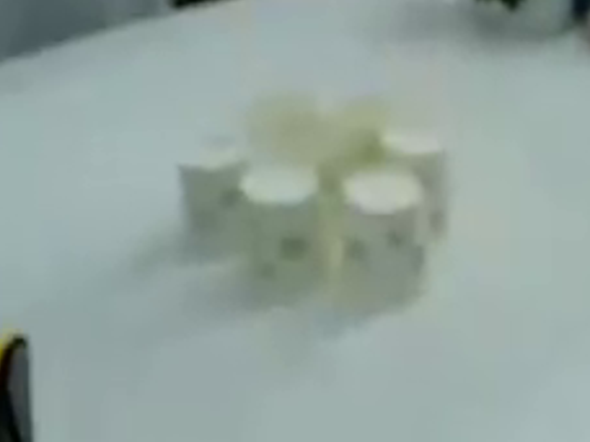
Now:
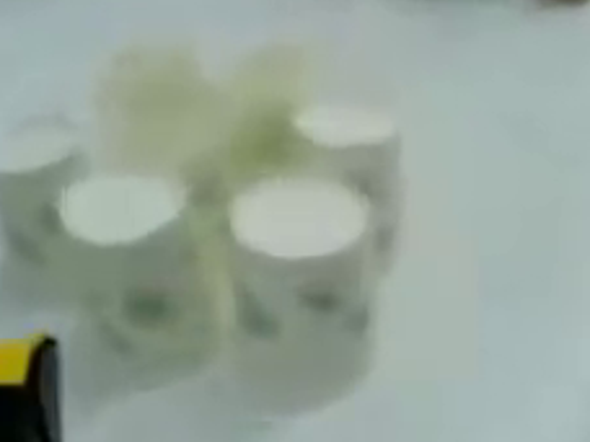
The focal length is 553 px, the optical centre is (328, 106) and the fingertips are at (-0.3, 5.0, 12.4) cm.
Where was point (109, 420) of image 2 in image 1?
[237, 349]
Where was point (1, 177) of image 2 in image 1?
[192, 171]
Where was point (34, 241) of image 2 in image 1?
[214, 215]
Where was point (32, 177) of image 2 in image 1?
[215, 173]
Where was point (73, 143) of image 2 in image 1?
[241, 153]
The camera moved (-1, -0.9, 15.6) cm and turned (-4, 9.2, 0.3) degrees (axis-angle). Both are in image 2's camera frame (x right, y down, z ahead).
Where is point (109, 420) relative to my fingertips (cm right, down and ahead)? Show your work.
Same point in image 1: (237, 349)
Lens distortion: too large to triangulate
Estimated depth ≈ 19.9 cm
Right of the camera ≈ -9.6 cm
Down from the camera ≈ 13.7 cm
From the fingertips = (right, down, depth) - fingertips = (-9.6, 13.7, 19.9) - (-0.3, 5.0, 12.4) = (-9.3, 8.7, 7.5) cm
Would closing now pinch that exact spot? no
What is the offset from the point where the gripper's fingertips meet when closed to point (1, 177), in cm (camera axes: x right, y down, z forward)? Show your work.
Same point in image 1: (192, 171)
Lens distortion: too large to triangulate
Estimated depth ≈ 22.2 cm
Right of the camera ≈ -15.2 cm
Down from the camera ≈ 3.3 cm
From the fingertips = (right, down, depth) - fingertips = (-15.2, 3.3, 22.2) - (-0.3, 5.0, 12.4) = (-14.9, -1.7, 9.8) cm
Would closing now pinch that exact spot? no
